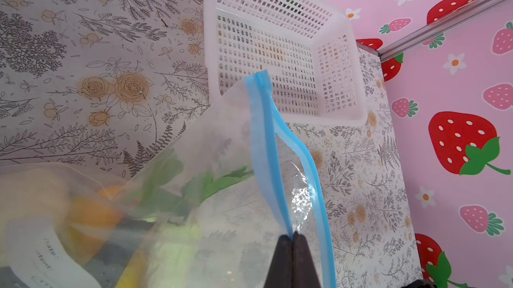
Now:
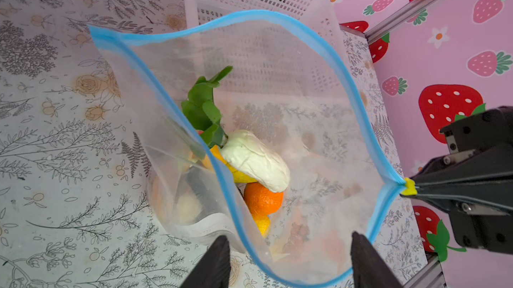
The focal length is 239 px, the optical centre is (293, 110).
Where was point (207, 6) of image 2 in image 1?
[225, 13]
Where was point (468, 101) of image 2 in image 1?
[481, 132]
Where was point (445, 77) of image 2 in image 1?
[459, 106]
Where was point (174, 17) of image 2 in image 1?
[189, 21]
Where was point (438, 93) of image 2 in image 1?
[450, 121]
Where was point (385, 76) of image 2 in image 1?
[396, 96]
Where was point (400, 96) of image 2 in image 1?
[410, 119]
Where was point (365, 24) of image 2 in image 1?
[379, 42]
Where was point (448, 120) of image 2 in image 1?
[458, 149]
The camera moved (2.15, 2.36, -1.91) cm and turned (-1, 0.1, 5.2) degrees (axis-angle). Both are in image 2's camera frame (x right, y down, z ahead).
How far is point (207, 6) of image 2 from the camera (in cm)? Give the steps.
Match in image 1: (225, 13)
Lens distortion: small, but non-square pixels can throw off triangulation
Estimated depth ≈ 48.4 cm
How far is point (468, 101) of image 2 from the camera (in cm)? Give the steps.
Match in image 1: (481, 132)
Lens distortion: small
Corrected for the turn = (481, 132) rotated by (1, -0.1, -5.2) degrees = (481, 111)
Parallax in x = 481 - 468 = 13 px
Pixels from centre = 481 - 293 = 188 px
Depth = (focal length × move right - pixels from centre × move ahead) / parallax = (239 × 2.15 - 188 × (-1.91)) / 13 = (513.85 - (-359.08)) / 13 = 872.93 / 13 = 67.1 cm
